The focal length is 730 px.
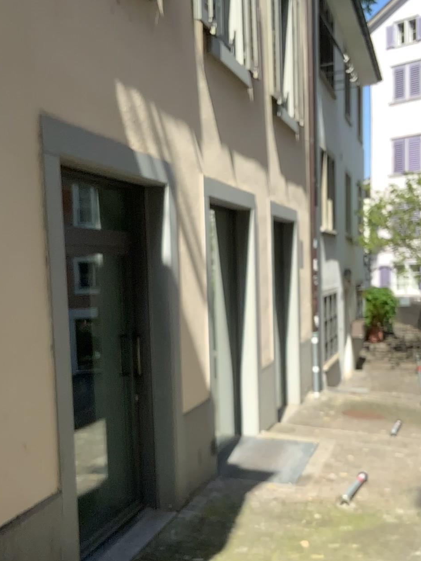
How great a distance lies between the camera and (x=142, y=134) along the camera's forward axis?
16.5ft

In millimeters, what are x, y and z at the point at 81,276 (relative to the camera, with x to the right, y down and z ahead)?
(-844, -23, 4826)

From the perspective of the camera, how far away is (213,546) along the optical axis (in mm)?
4702

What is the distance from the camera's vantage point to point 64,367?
3.93 metres

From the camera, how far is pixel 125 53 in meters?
4.80

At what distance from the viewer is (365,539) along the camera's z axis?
4.72 m

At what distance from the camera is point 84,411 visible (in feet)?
16.0

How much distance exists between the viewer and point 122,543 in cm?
478

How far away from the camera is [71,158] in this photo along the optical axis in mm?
4079

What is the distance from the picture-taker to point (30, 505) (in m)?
3.48
